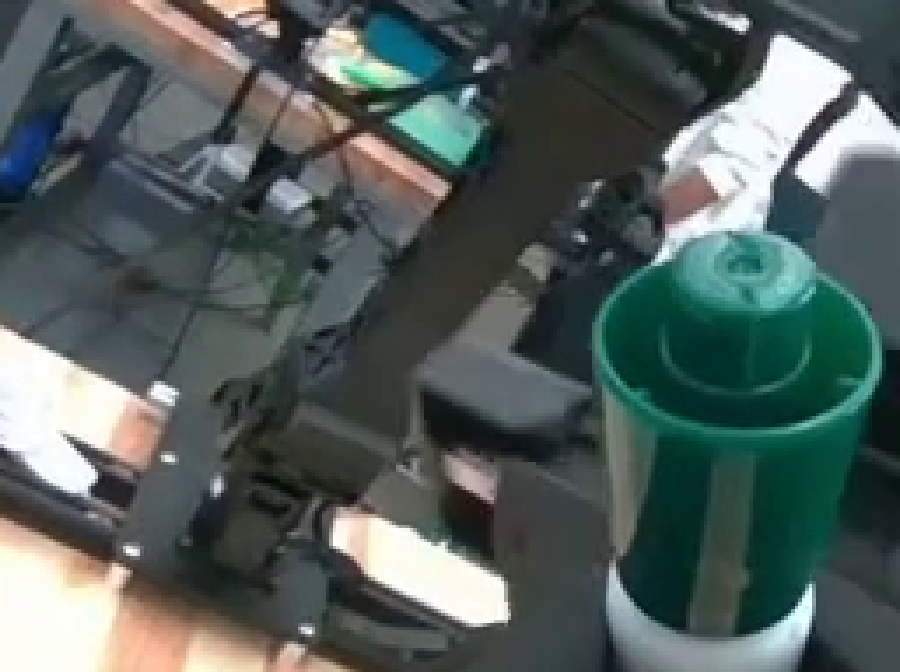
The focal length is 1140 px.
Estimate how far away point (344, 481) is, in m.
0.621
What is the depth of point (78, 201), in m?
2.437
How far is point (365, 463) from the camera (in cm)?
61.3
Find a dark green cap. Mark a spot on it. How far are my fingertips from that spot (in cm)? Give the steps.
Where the fingertips would meet: pixel (704, 629), depth ≈ 11.0 cm
Dark green cap: pixel (737, 344), depth ≈ 7.2 cm
Ahead = object depth − fingertip depth = 7.2 − 11.0 = -3.8 cm
Right of the fingertips ≈ -0.1 cm
Down from the fingertips ≈ -2.4 cm
Distance = √(ahead² + right² + down²) = √((-3.8)² + (-0.1)² + (-2.4)²) = 4.5 cm
